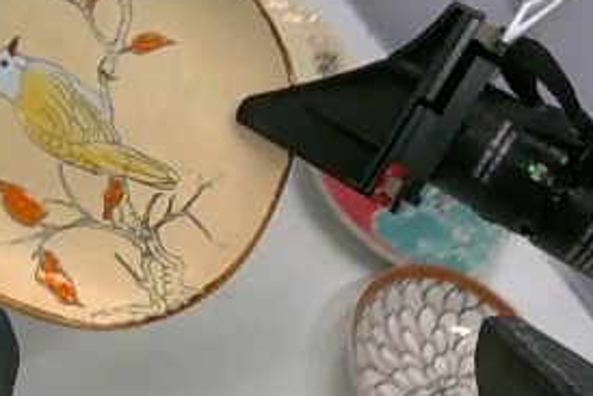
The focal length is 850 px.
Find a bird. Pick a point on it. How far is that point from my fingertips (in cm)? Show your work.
Where the fingertips would meet: pixel (241, 333), depth: about 14.9 cm
Bird: pixel (63, 115), depth: about 41.2 cm
Forward = object depth - fingertip depth = 41.2 - 14.9 = 26.3 cm
Right of the fingertips: about -9.5 cm
Down from the fingertips: about -7.6 cm
Total distance = sqrt(forward^2 + right^2 + down^2) = sqrt(26.3^2 + (-9.5)^2 + (-7.6)^2) = 29.0 cm
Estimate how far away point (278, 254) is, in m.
0.69
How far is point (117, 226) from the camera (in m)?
0.41
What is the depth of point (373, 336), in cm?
66.8
